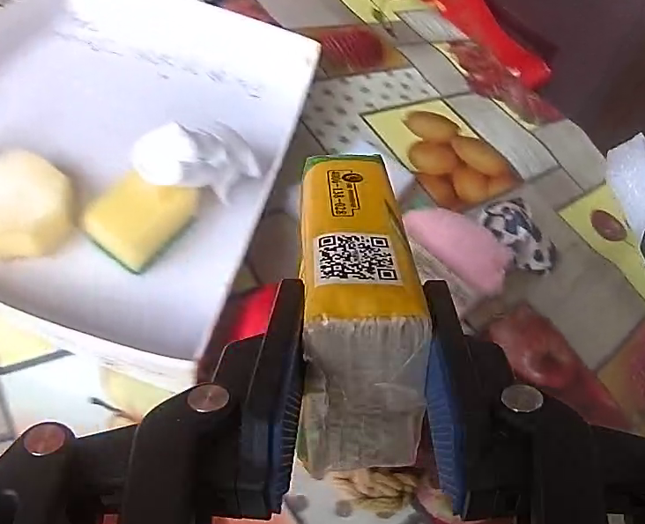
Operator: Locate the white tray and estimate the distance from the camera (mm).
Robot: (189, 52), 428 mm
Operator: Point to the white crumpled cloth.
Robot: (189, 152)
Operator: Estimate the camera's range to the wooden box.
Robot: There isn't a wooden box in this view.
Operator: Given 100 mm, is the spot at pixel (538, 304) nearer the camera than that? Write 1 for yes and 0 for no.
Robot: 0
Operator: Point to the yellow packaged sponge block, then give the depth in mm.
Robot: (357, 245), 124 mm
Operator: Find the depth of the spot at pixel (286, 310).
Robot: 107 mm
Operator: What depth does the camera see the pink cloth at?
Robot: 322 mm
